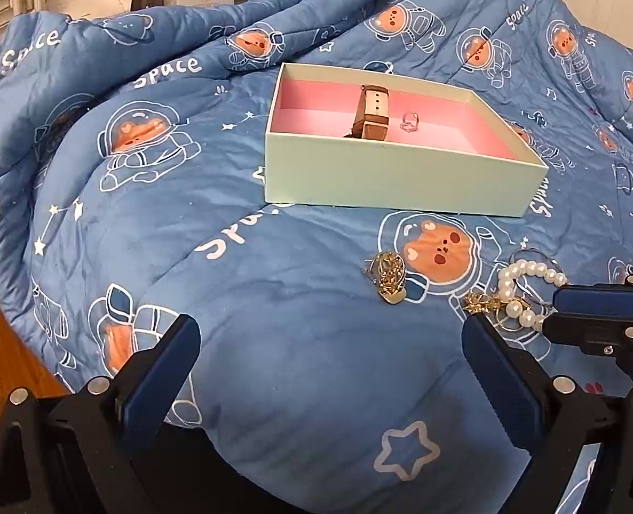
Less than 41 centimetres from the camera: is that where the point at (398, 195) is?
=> Yes
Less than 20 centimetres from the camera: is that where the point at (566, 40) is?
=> No
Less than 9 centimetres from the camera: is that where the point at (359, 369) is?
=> No
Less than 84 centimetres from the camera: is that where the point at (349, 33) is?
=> Yes
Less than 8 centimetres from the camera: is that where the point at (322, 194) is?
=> No
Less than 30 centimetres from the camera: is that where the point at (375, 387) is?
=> Yes
